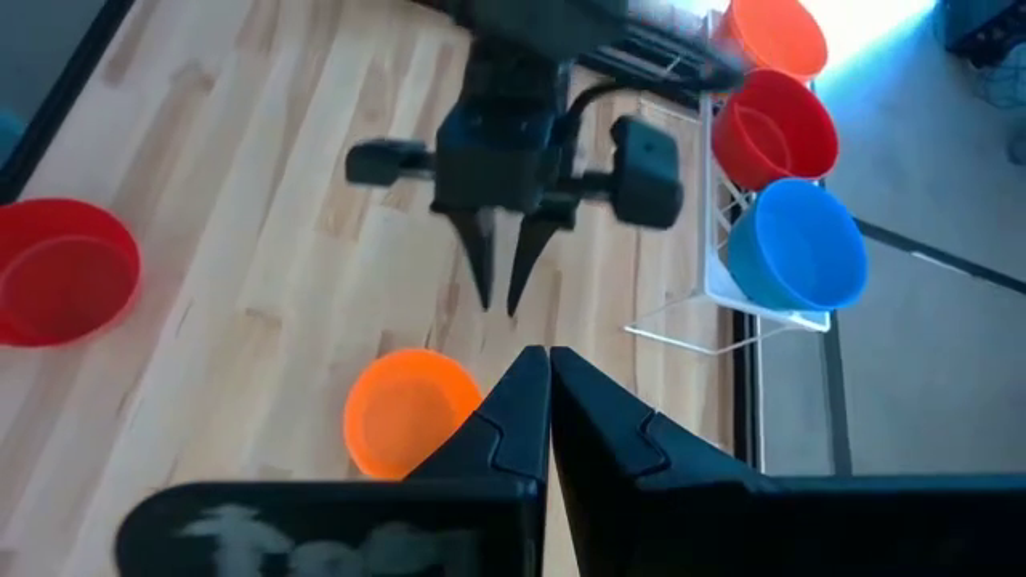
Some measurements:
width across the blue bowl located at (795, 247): 12.3 centimeters
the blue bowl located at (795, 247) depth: 48.9 centimeters
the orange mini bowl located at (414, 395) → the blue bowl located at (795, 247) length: 38.4 centimeters
